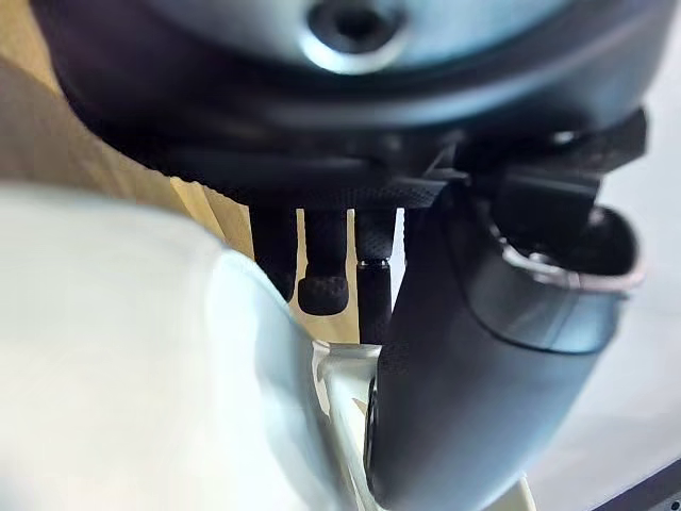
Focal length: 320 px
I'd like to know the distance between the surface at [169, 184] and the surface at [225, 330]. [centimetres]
10 cm or so.
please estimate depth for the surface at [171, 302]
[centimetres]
8 cm or so.
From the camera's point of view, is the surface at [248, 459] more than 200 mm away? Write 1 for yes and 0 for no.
0
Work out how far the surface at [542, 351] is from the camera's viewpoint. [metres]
It's roughly 0.04 m from the lens.
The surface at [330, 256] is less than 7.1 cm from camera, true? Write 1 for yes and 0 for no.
0
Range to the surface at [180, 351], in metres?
0.08 m, roughly.
